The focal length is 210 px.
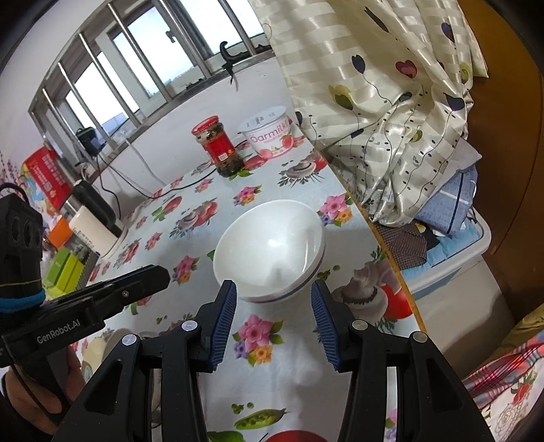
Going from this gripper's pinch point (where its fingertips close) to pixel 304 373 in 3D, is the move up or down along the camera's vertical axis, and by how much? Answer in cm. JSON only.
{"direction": "down", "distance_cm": 9.0}

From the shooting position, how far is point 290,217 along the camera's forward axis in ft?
0.71

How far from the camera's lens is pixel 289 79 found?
426 millimetres

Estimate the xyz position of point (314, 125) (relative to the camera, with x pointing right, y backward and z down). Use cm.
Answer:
(10.9, -48.0, -27.0)

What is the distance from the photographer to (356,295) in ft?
0.60

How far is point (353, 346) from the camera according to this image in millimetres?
68

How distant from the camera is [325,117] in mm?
451

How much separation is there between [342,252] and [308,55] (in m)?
0.43

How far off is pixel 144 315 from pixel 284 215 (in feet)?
0.94

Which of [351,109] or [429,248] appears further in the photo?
[429,248]

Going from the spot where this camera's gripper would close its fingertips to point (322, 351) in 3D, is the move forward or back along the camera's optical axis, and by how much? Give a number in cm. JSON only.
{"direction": "forward", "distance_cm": 3.3}

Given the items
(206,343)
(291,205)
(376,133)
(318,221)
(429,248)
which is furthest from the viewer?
(429,248)

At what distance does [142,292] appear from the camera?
123 millimetres

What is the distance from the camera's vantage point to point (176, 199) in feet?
1.69

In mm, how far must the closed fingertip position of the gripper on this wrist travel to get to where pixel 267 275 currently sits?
97

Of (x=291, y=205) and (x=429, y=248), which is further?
(x=429, y=248)

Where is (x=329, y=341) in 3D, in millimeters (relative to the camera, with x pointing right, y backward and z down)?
(25, -78, 47)

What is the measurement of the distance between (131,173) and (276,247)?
2.241 feet

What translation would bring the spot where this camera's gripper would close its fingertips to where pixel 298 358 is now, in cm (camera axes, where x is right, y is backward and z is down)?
(2.3, -3.7, 8.0)

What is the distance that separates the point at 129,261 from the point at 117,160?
0.42m

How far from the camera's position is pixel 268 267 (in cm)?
23.2

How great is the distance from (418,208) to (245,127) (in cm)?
41.2

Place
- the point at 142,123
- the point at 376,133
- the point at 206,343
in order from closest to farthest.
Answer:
the point at 206,343 → the point at 376,133 → the point at 142,123

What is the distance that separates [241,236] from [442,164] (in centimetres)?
39.5

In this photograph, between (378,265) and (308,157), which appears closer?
(378,265)

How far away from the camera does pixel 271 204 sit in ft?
0.74

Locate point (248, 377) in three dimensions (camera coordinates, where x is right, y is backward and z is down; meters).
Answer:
(-0.023, -0.169, 0.145)
